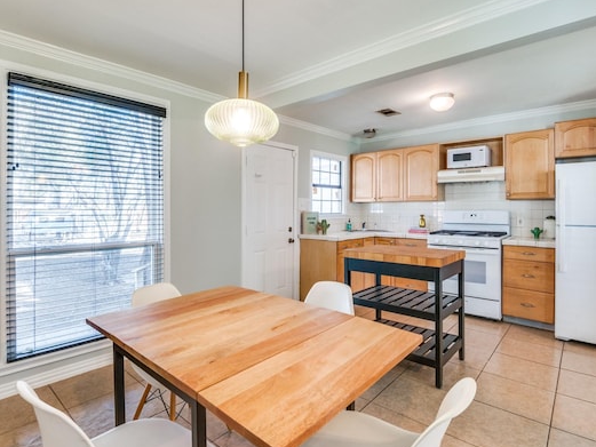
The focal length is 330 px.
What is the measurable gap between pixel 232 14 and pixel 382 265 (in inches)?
78.7

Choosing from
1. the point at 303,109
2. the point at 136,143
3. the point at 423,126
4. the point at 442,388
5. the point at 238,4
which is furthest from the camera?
the point at 423,126

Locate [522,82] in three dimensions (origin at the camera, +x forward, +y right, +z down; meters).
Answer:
(3.15, 2.10, -1.32)

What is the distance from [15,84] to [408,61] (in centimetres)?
273

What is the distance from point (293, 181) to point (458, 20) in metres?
2.58

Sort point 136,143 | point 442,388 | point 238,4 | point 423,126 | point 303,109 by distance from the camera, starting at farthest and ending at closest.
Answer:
point 423,126, point 303,109, point 136,143, point 442,388, point 238,4

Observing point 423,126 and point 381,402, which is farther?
point 423,126

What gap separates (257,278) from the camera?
3.88 metres

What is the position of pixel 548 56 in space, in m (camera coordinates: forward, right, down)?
(2.65, 1.97, -1.31)

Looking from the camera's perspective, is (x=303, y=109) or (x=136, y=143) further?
(x=303, y=109)

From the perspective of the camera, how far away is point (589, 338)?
306cm

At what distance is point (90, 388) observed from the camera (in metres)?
2.35

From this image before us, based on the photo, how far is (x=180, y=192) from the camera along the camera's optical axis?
310 cm

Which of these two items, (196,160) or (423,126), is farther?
(423,126)

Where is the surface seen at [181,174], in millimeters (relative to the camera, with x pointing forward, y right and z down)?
(3107, -1114, -465)

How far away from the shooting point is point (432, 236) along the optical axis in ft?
13.8

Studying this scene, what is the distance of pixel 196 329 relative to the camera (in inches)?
55.3

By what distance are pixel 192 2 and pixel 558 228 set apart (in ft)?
11.8

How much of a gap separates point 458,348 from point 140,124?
329 cm

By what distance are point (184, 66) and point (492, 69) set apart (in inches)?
102

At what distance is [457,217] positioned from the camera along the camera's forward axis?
15.0 ft

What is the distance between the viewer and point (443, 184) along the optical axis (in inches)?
183

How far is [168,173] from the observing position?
119 inches
